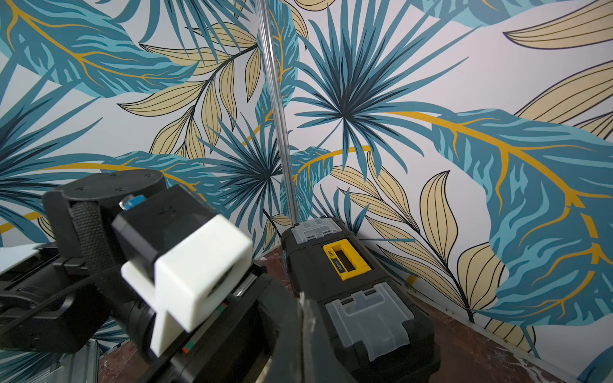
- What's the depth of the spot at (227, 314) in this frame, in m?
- Roughly 0.133 metres.
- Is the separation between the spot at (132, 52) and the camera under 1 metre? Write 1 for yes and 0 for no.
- 1
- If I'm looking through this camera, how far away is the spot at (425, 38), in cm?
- Roughly 43.9 centimetres.
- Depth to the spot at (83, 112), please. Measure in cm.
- Roughly 50.2 centimetres.
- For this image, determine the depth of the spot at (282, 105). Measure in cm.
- Roughly 82.9 centimetres.
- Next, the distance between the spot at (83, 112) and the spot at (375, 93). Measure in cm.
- Roughly 70.4 centimetres.
